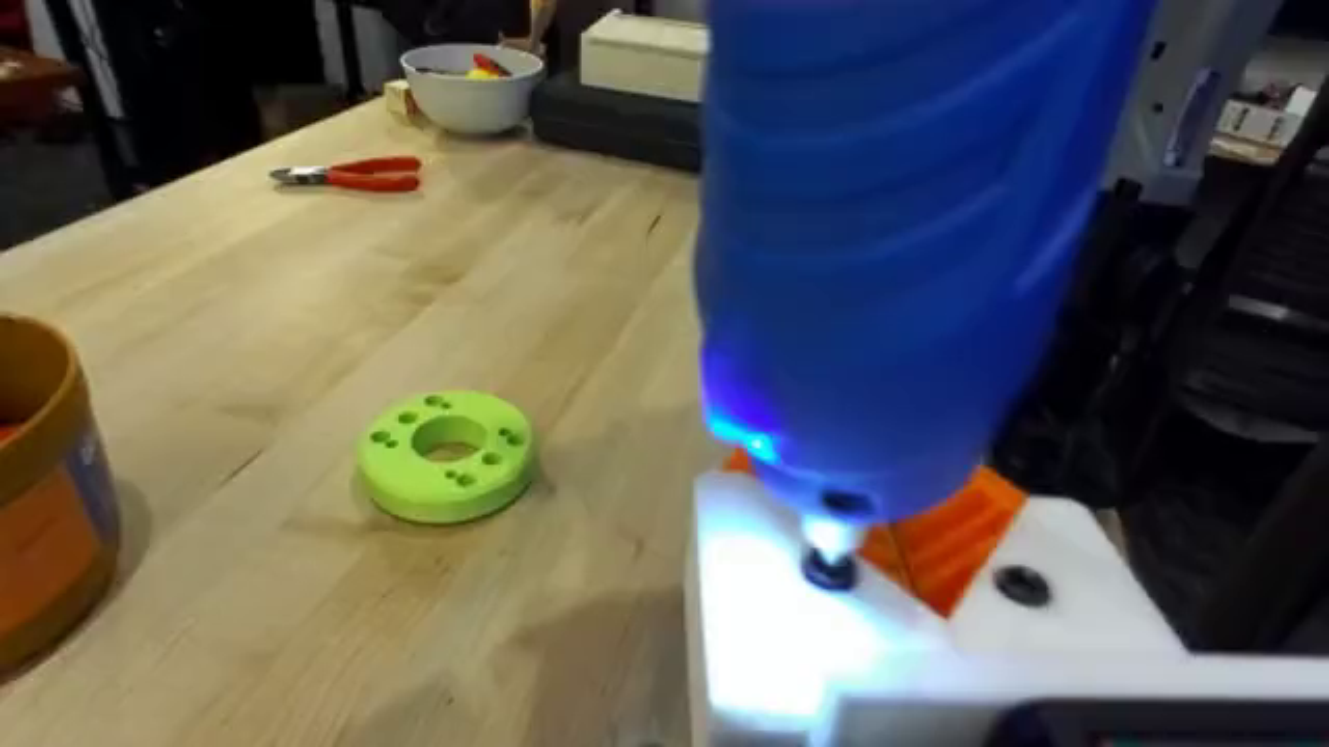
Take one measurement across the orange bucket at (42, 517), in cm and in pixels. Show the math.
Actual size ≈ 12.5 cm
Edges: (60, 333), (60, 642)
Size in the image = 642 - 333 = 309 px
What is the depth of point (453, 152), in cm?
79.8
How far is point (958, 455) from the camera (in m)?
0.094
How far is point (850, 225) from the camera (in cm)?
7.5
